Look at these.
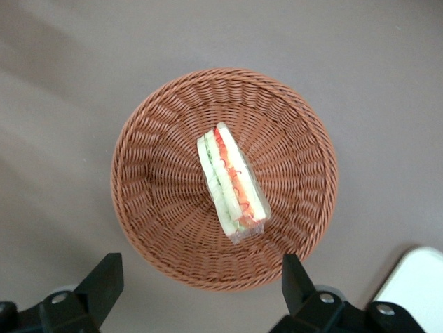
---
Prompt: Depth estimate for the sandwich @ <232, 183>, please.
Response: About 0.302 m

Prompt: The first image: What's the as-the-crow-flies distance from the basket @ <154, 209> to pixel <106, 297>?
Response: About 0.273 m

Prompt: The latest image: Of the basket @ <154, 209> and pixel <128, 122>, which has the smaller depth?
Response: Pixel <128, 122>

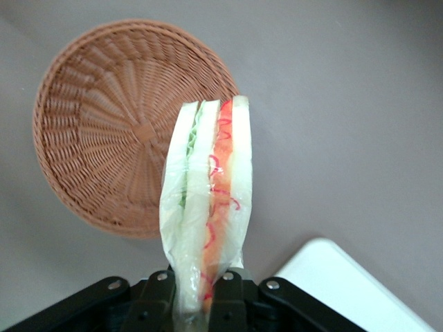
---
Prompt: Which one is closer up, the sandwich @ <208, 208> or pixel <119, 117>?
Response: The sandwich @ <208, 208>

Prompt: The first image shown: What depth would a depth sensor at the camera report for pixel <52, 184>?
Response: About 0.412 m

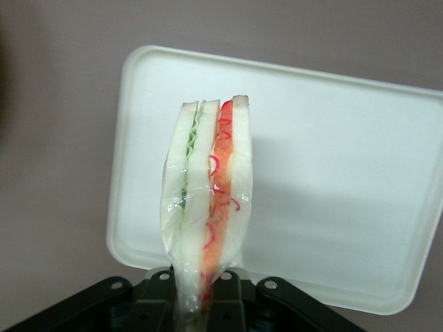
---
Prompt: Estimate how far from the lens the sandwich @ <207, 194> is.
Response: About 0.132 m

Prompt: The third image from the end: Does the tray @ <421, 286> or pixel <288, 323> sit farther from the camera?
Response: The tray @ <421, 286>

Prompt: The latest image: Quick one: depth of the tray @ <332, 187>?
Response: About 0.315 m

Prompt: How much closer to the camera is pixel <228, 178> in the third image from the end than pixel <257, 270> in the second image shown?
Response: 0.124 m

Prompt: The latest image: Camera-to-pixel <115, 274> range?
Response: About 0.356 m

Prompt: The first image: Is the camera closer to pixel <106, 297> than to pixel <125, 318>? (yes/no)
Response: Yes

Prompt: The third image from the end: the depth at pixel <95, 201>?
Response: About 0.413 m

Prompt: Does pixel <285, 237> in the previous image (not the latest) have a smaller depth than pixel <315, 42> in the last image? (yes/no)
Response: No

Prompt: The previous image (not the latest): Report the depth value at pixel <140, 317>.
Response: About 0.085 m

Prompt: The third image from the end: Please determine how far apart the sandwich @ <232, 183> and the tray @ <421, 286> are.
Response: About 0.359 m

